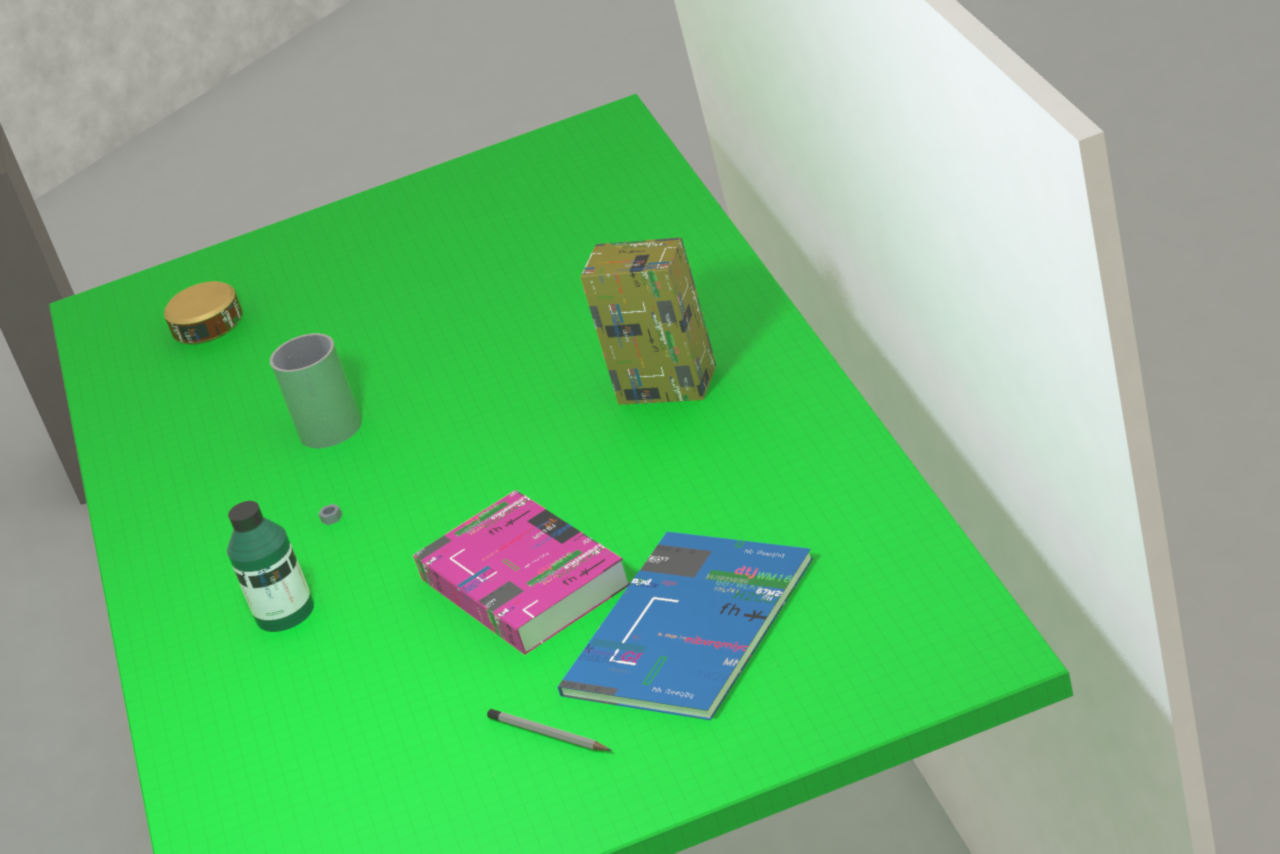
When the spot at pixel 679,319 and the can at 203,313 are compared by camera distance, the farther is the can at 203,313.
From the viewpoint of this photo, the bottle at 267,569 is 2.3 m away.
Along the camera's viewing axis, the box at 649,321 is 2.5 m out.
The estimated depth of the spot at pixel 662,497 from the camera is 2.4 m.
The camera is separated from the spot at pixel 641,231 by 2.8 m.
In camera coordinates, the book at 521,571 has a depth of 2.3 m.
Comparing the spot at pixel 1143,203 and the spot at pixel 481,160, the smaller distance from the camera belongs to the spot at pixel 481,160.
